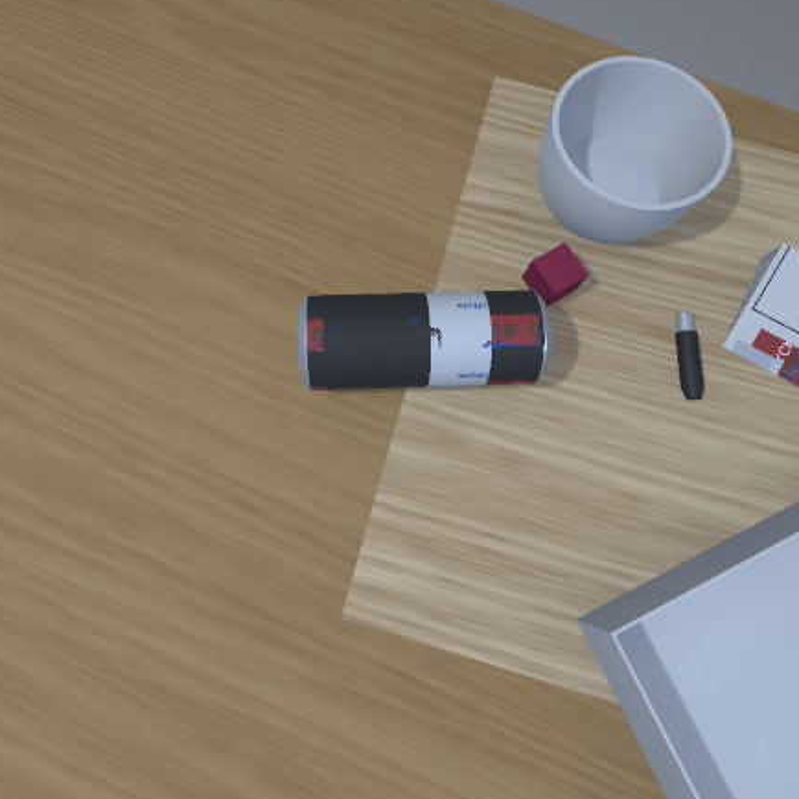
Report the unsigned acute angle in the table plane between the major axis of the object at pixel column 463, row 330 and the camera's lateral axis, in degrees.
3 deg
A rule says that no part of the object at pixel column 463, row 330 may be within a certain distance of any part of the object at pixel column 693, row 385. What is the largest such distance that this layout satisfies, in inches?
3.5 inches
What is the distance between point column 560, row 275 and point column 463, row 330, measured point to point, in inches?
3.3 inches
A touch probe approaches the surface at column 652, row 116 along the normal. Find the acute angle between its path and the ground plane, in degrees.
10 deg
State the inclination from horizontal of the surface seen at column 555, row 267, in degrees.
0 deg
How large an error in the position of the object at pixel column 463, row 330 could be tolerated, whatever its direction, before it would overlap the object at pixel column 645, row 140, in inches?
2.3 inches
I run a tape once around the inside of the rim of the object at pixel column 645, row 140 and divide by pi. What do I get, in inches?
3.8 inches
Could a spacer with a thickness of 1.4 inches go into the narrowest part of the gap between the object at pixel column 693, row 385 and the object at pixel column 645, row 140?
Yes
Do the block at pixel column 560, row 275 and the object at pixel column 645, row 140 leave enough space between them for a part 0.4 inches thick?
Yes
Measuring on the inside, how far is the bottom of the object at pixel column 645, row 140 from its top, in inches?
2.3 inches
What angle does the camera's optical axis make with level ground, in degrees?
77 deg
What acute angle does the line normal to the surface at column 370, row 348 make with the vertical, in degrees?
27 deg
